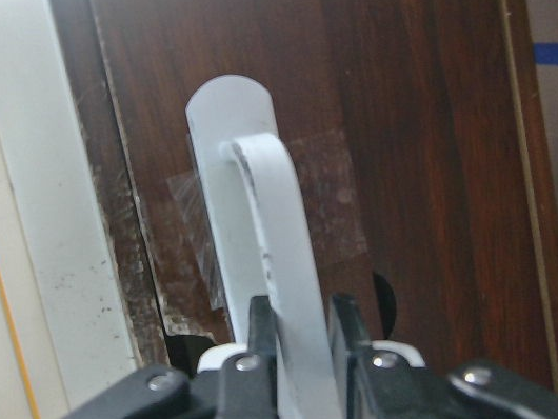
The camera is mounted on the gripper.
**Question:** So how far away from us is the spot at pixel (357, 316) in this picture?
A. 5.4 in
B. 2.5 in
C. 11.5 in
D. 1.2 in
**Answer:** A

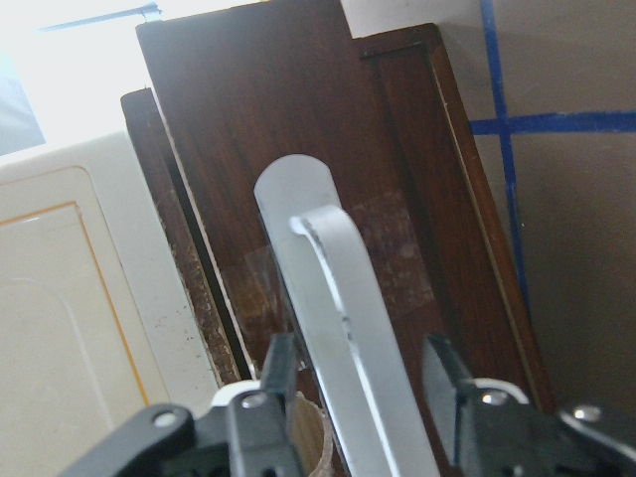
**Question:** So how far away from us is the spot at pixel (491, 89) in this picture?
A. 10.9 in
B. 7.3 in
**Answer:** A

